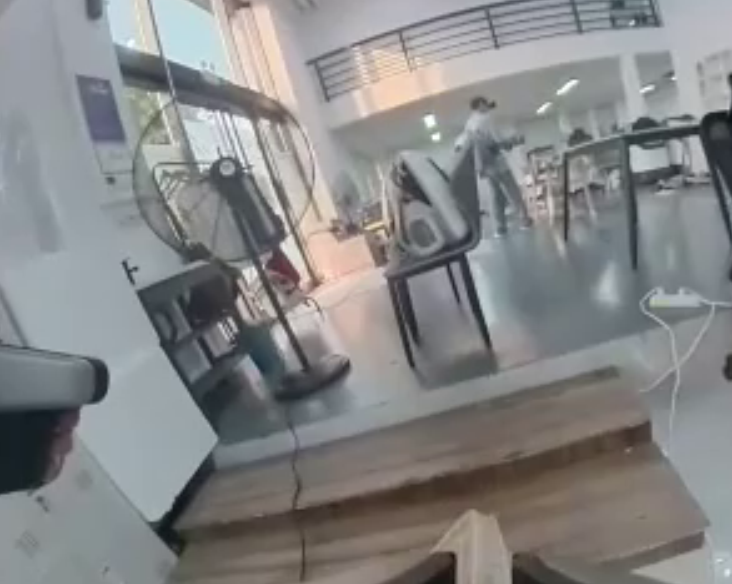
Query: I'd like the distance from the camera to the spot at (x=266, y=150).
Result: 4.85 metres
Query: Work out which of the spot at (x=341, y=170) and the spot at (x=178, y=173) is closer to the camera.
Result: the spot at (x=178, y=173)
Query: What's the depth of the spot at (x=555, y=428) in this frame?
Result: 0.97 metres
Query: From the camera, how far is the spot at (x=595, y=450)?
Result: 0.88 metres
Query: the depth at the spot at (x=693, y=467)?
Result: 0.75 metres
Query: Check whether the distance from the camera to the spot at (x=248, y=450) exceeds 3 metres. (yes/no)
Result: no
